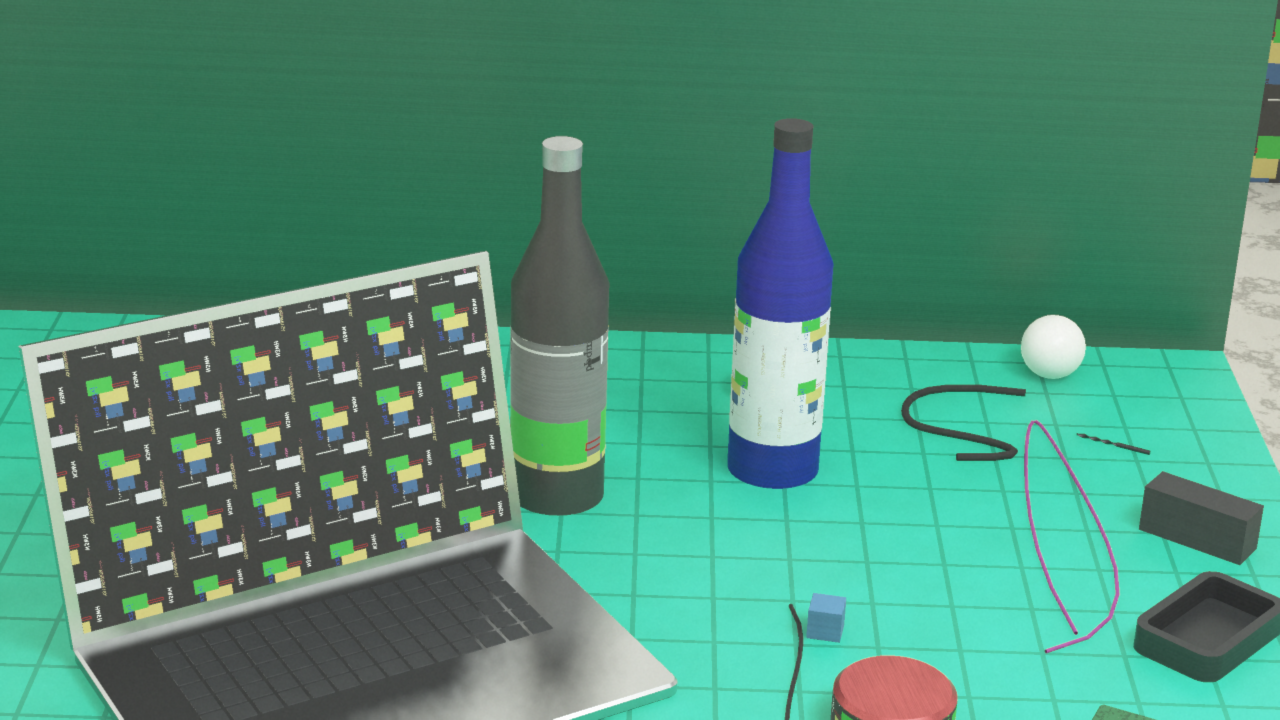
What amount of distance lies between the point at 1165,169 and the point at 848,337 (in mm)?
329

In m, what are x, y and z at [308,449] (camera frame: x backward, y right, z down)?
(-1.743, -0.243, 0.066)

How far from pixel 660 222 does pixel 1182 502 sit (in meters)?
0.574

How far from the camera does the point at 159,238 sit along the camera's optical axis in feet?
7.228

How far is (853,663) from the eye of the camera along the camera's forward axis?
1.646 metres

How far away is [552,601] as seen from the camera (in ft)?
5.740

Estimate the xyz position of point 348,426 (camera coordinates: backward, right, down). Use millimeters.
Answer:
(-1757, -216, 49)

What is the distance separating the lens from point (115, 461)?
1671 millimetres

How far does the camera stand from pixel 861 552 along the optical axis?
6.065 ft

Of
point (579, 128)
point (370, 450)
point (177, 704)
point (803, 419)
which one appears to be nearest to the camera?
point (177, 704)

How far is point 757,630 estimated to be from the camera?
1.745 m

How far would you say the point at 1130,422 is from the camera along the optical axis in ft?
6.752

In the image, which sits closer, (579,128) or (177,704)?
(177,704)

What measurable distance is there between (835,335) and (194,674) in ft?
2.634

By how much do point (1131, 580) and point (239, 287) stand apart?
885mm

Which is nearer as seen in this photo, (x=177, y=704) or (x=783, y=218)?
(x=177, y=704)

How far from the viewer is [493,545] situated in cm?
181.9
